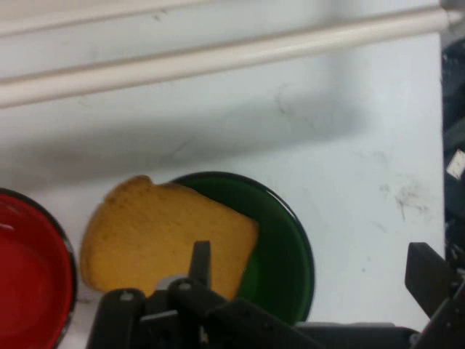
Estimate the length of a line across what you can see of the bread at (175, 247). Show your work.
Actual size ~ 13.3 cm
Edge pixels: (88, 224), (245, 266)
Apparent size = sqrt((245 - 88)**2 + (266 - 224)**2) = 163 px
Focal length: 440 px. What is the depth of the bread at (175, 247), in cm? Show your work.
Depth = focal length * actual size / apparent size = 440 * 13.3 / 163 = 35.9 cm
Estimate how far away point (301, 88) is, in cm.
44.0
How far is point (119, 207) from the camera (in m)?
0.342
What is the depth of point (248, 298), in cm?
39.5
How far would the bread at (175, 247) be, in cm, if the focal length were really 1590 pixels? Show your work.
Depth = focal length * actual size / apparent size = 1590 * 13.3 / 163 = 129.7 cm
